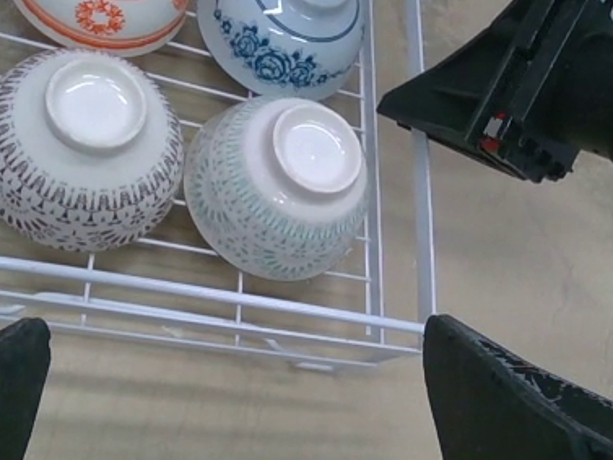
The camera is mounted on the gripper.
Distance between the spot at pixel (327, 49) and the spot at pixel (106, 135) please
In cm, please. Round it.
Somewhere around 16cm.

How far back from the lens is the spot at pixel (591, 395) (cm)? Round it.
10cm or so.

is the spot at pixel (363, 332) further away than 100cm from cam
No

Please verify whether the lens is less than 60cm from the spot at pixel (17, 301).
Yes

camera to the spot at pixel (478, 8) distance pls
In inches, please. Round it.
About 24in.

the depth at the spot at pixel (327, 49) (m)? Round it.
0.39m from the camera.

